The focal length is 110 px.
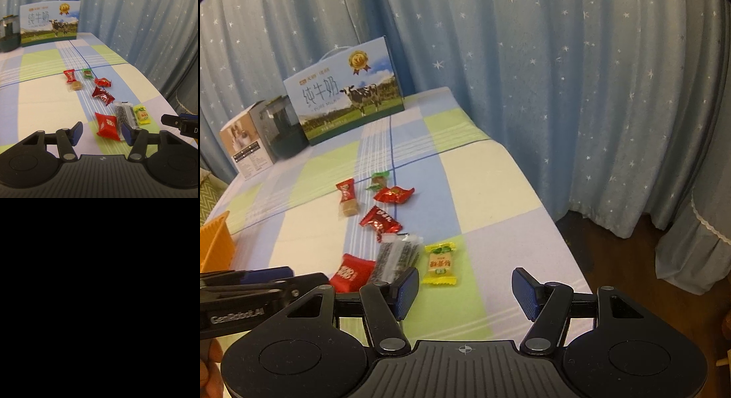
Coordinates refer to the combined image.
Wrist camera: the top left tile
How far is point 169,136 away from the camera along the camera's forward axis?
7.9 cm

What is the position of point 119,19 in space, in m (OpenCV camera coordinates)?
(0.131, -0.533, 0.616)

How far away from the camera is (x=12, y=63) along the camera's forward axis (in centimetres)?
30.7

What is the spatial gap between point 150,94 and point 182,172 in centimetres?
30.1

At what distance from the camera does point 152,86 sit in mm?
343

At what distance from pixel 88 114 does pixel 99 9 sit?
0.67m

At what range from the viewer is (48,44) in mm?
429

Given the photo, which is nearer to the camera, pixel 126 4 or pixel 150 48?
pixel 126 4

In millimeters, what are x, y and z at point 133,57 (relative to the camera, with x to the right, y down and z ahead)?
(297, -364, 911)

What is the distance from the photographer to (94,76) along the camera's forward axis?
0.32 metres

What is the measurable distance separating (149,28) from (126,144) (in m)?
0.89

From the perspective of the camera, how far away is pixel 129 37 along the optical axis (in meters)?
0.71

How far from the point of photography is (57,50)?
400 mm

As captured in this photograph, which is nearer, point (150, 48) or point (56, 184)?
point (56, 184)

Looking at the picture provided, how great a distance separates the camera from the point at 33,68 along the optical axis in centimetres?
30.4

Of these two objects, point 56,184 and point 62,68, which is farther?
point 62,68
